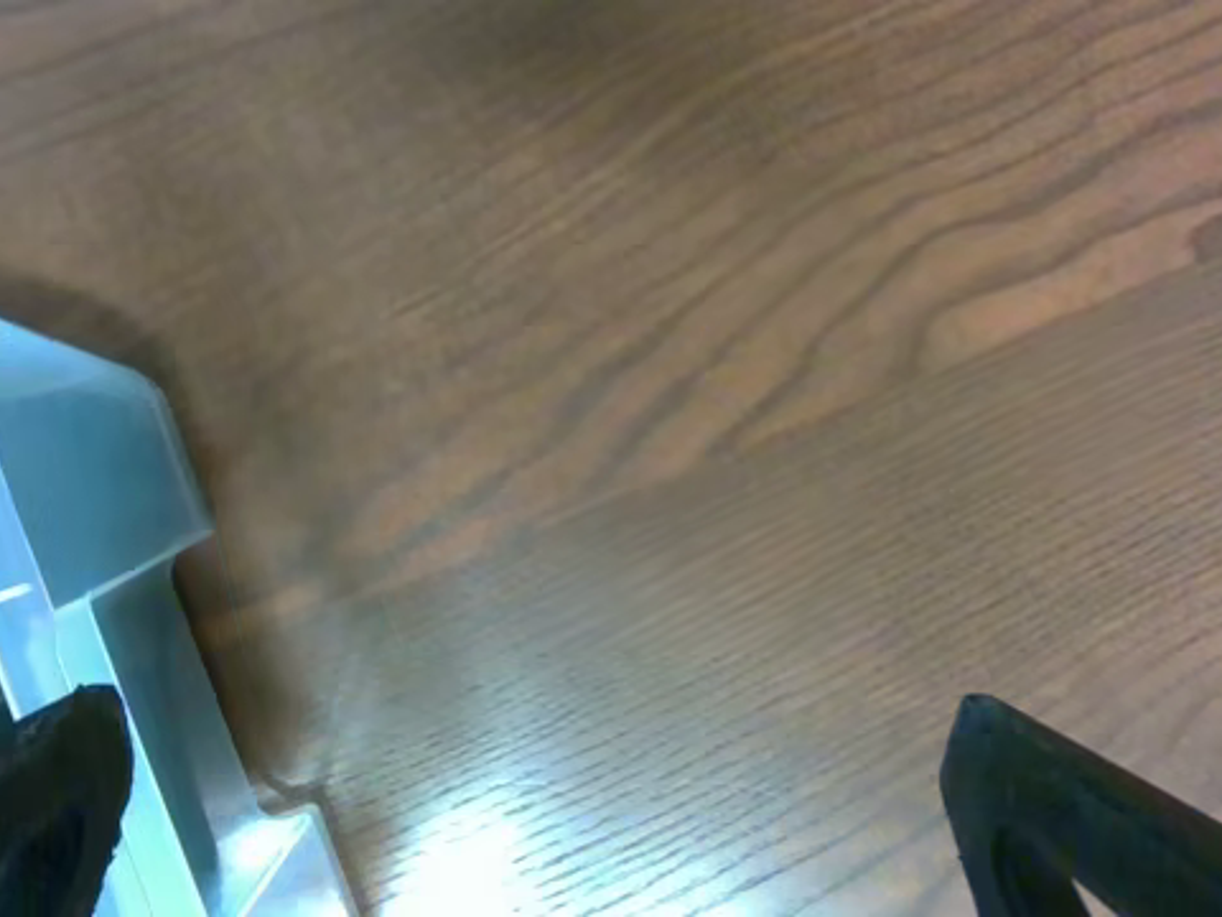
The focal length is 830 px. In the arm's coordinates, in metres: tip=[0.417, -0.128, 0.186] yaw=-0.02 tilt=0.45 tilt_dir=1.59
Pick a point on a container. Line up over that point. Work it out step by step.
Container: at (42, 429)
Going straight down, the gripper lands at: (547, 568)
Error right in the image ≈ -0.115 m
Error up in the image ≈ 0.043 m
Image right, in the arm's axes = (cos(yaw), sin(yaw)) = (cos(-0.02), sin(-0.02)) = (1.000, -0.020)
Image up, in the arm's axes = (-sin(yaw), cos(yaw)) = (0.020, 1.000)
Move = error right × image right + error up × image up = -0.115 × (1.000, -0.020) + 0.043 × (0.020, 1.000) = (-0.114, 0.045) m
Target = tip + move = (0.417, -0.128) + (-0.114, 0.045) = (0.303, -0.083) m
Length of the move = √((-0.114)² + 0.045²) = 0.123 m
Lined up before moving (within 0.02 m)? 0.123 ≥ 0.02, so no
